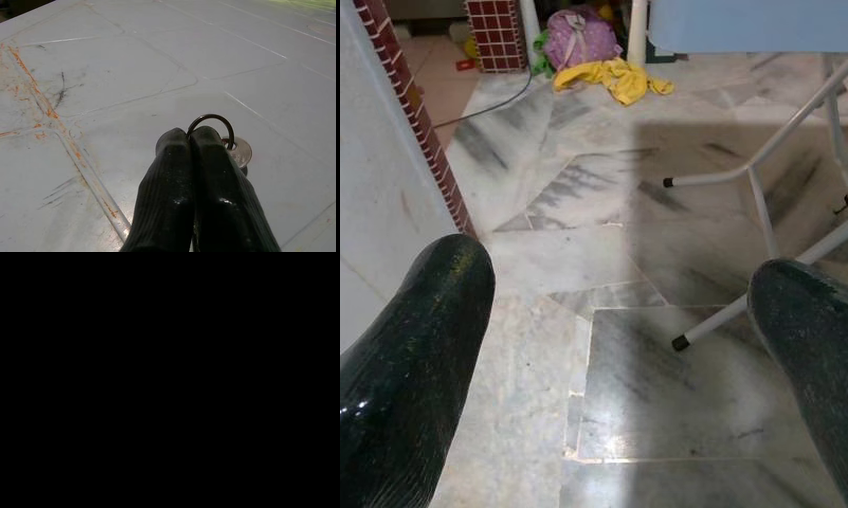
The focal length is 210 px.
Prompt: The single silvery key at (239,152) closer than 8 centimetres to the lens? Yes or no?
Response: no

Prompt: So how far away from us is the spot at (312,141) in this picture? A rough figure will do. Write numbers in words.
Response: fourteen centimetres

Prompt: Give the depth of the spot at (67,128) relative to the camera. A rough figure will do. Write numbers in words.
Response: thirteen centimetres

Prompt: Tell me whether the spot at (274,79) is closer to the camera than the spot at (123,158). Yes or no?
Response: no

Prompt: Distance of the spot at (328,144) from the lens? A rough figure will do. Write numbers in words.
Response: fourteen centimetres

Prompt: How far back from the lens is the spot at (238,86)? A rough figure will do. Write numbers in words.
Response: eighteen centimetres

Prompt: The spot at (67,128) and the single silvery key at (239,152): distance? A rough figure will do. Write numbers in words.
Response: ten centimetres

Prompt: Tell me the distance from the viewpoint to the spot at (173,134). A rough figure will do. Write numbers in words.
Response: nine centimetres

